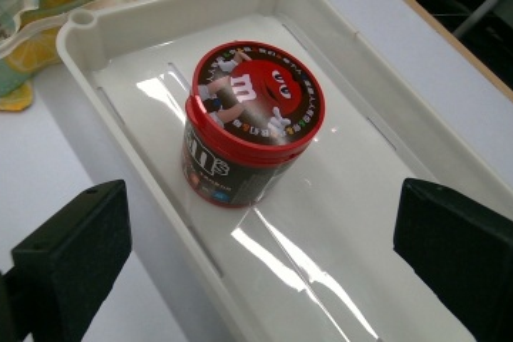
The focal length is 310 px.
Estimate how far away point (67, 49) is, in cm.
18.2
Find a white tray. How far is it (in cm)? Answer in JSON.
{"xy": [305, 277], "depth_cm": 19.0}
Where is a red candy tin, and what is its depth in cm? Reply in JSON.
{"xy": [254, 103], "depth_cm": 13.7}
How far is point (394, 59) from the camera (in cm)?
30.9
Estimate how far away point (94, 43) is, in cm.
19.9
